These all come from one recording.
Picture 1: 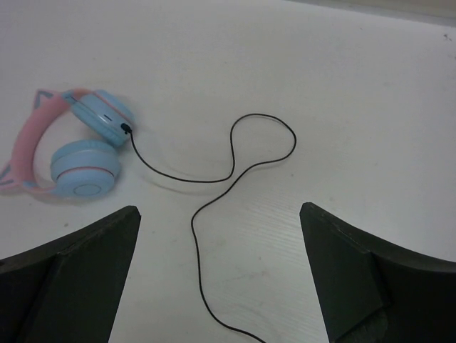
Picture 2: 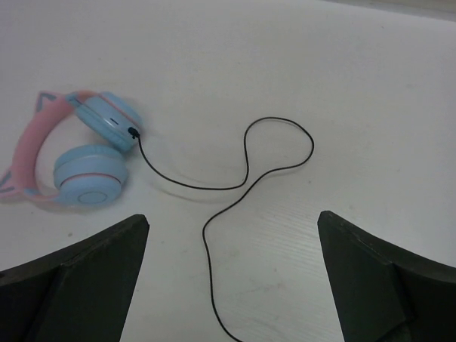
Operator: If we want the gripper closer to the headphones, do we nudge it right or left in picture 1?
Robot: left
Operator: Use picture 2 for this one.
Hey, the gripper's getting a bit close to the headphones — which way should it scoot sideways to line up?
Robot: left
